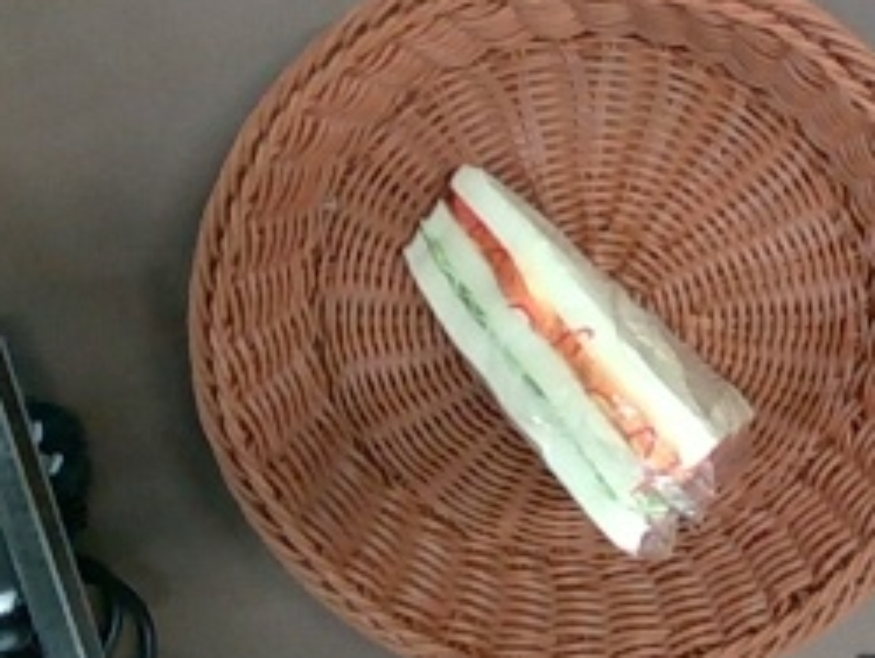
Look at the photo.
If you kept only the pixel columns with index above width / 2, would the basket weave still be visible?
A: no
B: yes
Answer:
B: yes
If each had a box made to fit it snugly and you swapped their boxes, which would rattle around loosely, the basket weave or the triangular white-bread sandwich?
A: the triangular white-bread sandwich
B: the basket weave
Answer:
A: the triangular white-bread sandwich
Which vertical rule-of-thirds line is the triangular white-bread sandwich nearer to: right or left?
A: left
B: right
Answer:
B: right
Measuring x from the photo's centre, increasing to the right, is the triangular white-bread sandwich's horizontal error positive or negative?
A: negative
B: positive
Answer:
B: positive
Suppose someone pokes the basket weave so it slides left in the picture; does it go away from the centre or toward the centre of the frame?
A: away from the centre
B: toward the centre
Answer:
B: toward the centre
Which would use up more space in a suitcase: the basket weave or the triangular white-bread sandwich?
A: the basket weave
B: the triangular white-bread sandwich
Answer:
A: the basket weave
